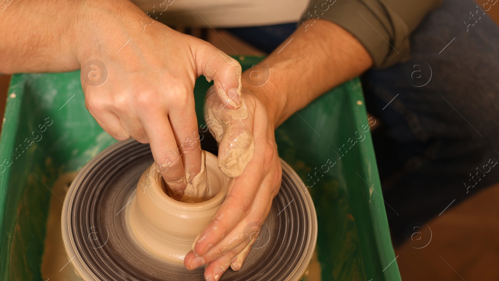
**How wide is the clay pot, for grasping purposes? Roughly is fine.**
about 10cm

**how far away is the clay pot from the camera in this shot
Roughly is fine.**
about 61cm

